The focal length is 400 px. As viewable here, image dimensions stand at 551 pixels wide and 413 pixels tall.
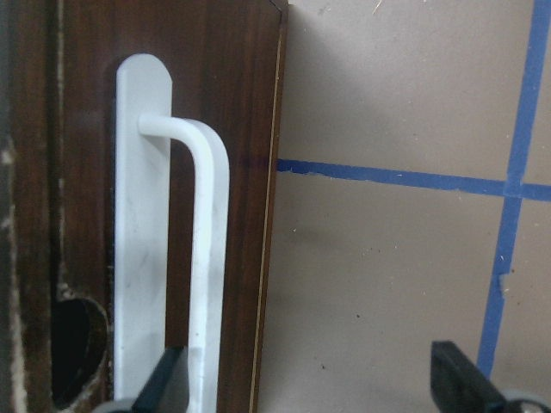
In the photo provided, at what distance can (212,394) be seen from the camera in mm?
157

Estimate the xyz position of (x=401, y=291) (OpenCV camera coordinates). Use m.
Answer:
(0.088, 0.058, 0.280)

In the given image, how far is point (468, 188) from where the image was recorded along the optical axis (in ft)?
0.843

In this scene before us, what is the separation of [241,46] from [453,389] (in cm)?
19.3

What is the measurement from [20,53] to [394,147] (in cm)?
22.2

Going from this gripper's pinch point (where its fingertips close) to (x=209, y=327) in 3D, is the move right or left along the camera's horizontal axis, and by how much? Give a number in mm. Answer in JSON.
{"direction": "left", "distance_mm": 37}

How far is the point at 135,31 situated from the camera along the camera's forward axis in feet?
0.464

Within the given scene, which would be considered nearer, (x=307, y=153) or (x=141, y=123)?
(x=141, y=123)

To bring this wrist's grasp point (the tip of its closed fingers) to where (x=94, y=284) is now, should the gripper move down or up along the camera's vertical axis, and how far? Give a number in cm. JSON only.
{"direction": "up", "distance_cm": 3.1}

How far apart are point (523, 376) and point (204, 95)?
0.264 m

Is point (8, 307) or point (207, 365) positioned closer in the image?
point (8, 307)

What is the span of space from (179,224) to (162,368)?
70 millimetres

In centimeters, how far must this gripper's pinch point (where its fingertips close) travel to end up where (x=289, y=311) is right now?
15.5

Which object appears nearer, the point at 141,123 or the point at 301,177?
the point at 141,123

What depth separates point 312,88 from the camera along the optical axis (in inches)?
11.26

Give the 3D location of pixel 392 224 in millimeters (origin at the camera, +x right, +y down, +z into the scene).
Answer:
(80, 11, 277)

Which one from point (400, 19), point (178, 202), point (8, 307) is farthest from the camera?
point (400, 19)

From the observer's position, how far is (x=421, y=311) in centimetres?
27.7

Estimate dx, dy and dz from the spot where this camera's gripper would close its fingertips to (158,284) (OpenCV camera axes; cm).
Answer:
(-6.0, -2.6, 0.3)

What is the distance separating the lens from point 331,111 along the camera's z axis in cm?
28.3

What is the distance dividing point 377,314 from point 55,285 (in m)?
0.223

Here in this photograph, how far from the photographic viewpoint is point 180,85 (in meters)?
0.172

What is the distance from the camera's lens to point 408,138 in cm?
26.7

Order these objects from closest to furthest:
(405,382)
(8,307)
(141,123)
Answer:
(8,307), (141,123), (405,382)

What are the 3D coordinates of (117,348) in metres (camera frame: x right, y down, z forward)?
(-0.060, 0.052, 0.149)

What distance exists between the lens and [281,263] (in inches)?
12.25

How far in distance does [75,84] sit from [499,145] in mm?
237
